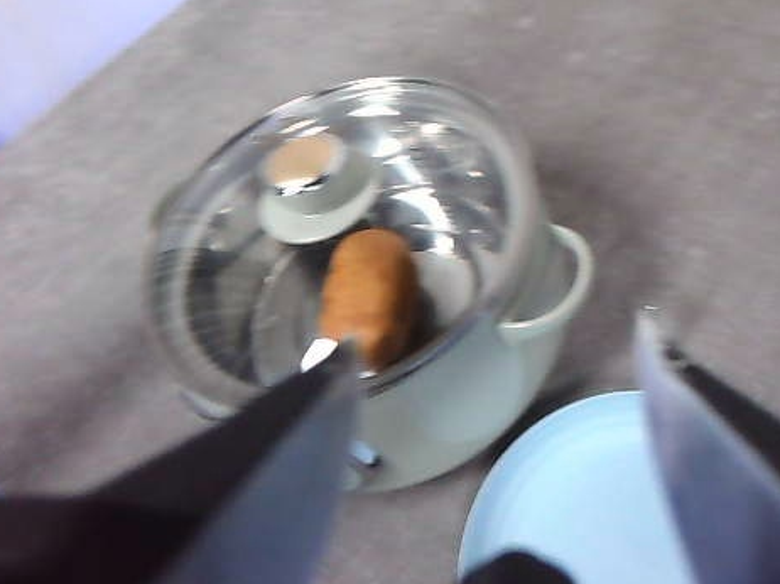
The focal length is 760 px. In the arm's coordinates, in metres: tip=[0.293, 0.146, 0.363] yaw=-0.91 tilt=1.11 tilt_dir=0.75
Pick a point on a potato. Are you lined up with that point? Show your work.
Potato: pixel (368, 292)
Going straight down, the gripper lands: below the image
Gap right in the image ≈ -0.125 m
Gap up in the image ≈ 0.201 m
Image right, in the arm's axes = (cos(yaw), sin(yaw)) = (cos(-0.91), sin(-0.91)) = (0.614, -0.790)
Image up, in the arm's axes = (-sin(yaw), cos(yaw)) = (0.790, 0.614)
Move = gap right · image right + gap up · image up = -0.125 · (0.614, -0.790) + 0.201 · (0.790, 0.614) = (0.082, 0.222) m
Target = tip + move = (0.293, 0.146) + (0.082, 0.222) = (0.375, 0.368) m
Distance to move = √(0.082² + 0.222²) = 0.237 m
Lined up (within 0.02 m)? 0.237 ≥ 0.02, so no
